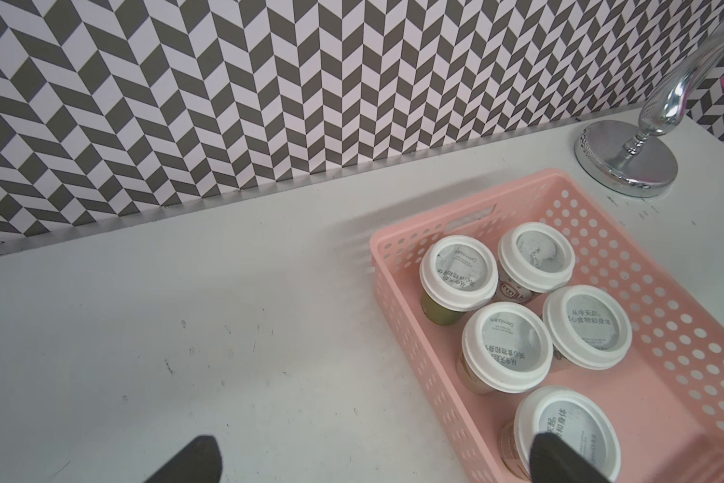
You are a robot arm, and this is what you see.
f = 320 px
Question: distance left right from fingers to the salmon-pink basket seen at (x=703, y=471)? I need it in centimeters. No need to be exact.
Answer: 32 cm right

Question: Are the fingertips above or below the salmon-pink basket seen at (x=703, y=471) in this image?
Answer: above

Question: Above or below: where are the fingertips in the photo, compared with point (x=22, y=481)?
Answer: above

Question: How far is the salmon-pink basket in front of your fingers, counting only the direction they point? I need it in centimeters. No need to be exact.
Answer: approx. 12 cm

